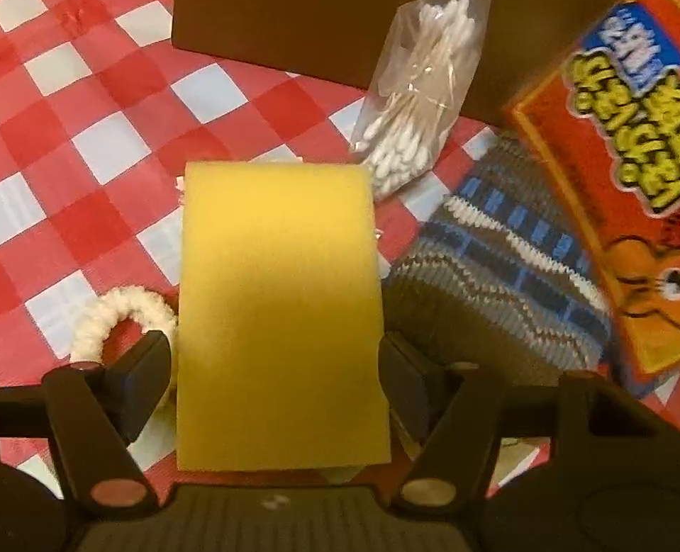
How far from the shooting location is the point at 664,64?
0.560 feet

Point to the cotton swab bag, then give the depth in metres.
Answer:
(421, 81), 0.195 metres

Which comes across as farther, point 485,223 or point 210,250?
point 485,223

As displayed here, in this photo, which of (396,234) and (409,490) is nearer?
(409,490)

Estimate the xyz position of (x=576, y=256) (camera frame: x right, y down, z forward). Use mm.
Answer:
(104, -6, 217)

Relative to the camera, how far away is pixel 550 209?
227mm

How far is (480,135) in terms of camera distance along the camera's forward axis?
276mm

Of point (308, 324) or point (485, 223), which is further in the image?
point (485, 223)

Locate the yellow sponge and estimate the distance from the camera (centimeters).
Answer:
[281, 324], 16.8 centimeters

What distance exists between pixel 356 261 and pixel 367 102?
8.0cm

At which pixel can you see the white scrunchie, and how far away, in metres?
[121,324], 0.187 metres

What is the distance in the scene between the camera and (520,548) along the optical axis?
5.4cm

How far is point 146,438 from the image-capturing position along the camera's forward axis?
179 mm

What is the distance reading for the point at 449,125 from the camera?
20.1cm

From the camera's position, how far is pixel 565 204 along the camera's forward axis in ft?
0.733

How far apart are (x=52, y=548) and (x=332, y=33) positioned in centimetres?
22.8

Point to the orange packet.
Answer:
(673, 180)

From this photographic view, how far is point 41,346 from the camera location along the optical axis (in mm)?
176

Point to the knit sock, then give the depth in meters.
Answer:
[495, 273], 0.205 meters

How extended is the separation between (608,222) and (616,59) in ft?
0.224

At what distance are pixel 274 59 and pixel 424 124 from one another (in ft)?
0.295

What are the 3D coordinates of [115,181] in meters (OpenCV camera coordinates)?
(-0.094, -0.039, 0.206)
